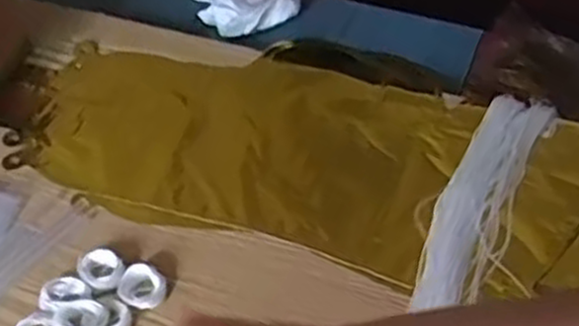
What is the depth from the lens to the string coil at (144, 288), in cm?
45.0
